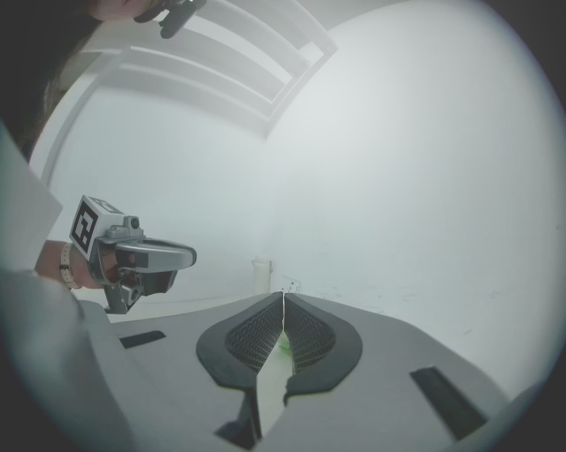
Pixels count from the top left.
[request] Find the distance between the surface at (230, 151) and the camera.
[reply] 545 mm.
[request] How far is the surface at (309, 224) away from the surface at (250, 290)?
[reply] 445 mm.
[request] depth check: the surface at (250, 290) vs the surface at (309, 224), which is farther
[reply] The surface at (250, 290).
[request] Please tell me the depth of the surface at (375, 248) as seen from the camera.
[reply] 253 mm.
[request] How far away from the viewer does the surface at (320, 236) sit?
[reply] 365 mm.
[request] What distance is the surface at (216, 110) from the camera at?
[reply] 479 mm.
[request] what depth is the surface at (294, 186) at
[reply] 466 mm.
